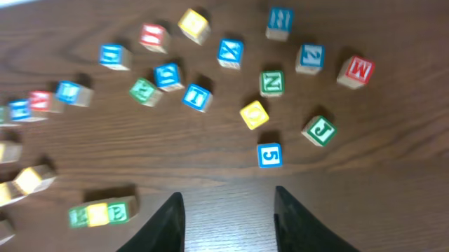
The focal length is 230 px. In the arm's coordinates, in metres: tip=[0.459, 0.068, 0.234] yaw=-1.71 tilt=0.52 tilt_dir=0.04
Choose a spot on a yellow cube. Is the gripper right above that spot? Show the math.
Yellow cube: pixel (253, 113)
Where the gripper would land: (240, 162)
Gap right in the image ≈ 0.020 m
Gap up in the image ≈ 0.069 m
Image right, in the arm's axes = (cos(yaw), sin(yaw)) = (cos(-1.71), sin(-1.71)) = (-0.139, -0.990)
Image up, in the arm's axes = (-sin(yaw), cos(yaw)) = (0.990, -0.139)
Move = gap right * image right + gap up * image up = 0.020 * (-0.139, -0.990) + 0.069 * (0.990, -0.139) = (0.066, -0.029) m
New position = tip + move = (0.459, 0.068) + (0.066, -0.029) = (0.525, 0.039) m
Length of the move = sqrt(0.066^2 + (-0.029)^2) = 0.072 m
Lined up (within 0.02 m)? 0.072 >= 0.02, so no
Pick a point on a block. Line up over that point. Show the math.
Block: pixel (358, 69)
Where the gripper would land: (240, 162)
Gap right in the image ≈ 0.157 m
Gap up in the image ≈ 0.126 m
Image right, in the arm's axes = (cos(yaw), sin(yaw)) = (cos(-1.71), sin(-1.71)) = (-0.139, -0.990)
Image up, in the arm's axes = (-sin(yaw), cos(yaw)) = (0.990, -0.139)
Move = gap right * image right + gap up * image up = 0.157 * (-0.139, -0.990) + 0.126 * (0.990, -0.139) = (0.103, -0.173) m
New position = tip + move = (0.459, 0.068) + (0.103, -0.173) = (0.562, -0.105) m
Length of the move = sqrt(0.103^2 + (-0.173)^2) = 0.201 m
Lined up before moving (within 0.02 m)? 0.201 >= 0.02, so no
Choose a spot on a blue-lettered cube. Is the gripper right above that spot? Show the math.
Blue-lettered cube: pixel (197, 99)
Where the gripper would land: (240, 162)
Gap right in the image ≈ -0.058 m
Gap up in the image ≈ 0.090 m
Image right, in the arm's axes = (cos(yaw), sin(yaw)) = (cos(-1.71), sin(-1.71)) = (-0.139, -0.990)
Image up, in the arm's axes = (-sin(yaw), cos(yaw)) = (0.990, -0.139)
Move = gap right * image right + gap up * image up = -0.058 * (-0.139, -0.990) + 0.090 * (0.990, -0.139) = (0.097, 0.045) m
New position = tip + move = (0.459, 0.068) + (0.097, 0.045) = (0.556, 0.113) m
Length of the move = sqrt(0.097^2 + 0.045^2) = 0.107 m
Lined up (within 0.02 m)? 0.107 >= 0.02, so no
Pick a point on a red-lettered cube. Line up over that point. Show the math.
Red-lettered cube: pixel (155, 37)
Where the gripper would land: (240, 162)
Gap right in the image ≈ -0.121 m
Gap up in the image ≈ 0.181 m
Image right, in the arm's axes = (cos(yaw), sin(yaw)) = (cos(-1.71), sin(-1.71)) = (-0.139, -0.990)
Image up, in the arm's axes = (-sin(yaw), cos(yaw)) = (0.990, -0.139)
Move = gap right * image right + gap up * image up = -0.121 * (-0.139, -0.990) + 0.181 * (0.990, -0.139) = (0.196, 0.095) m
New position = tip + move = (0.459, 0.068) + (0.196, 0.095) = (0.655, 0.163) m
Length of the move = sqrt(0.196^2 + 0.095^2) = 0.218 m
Lined up before moving (within 0.02 m)? 0.218 >= 0.02, so no
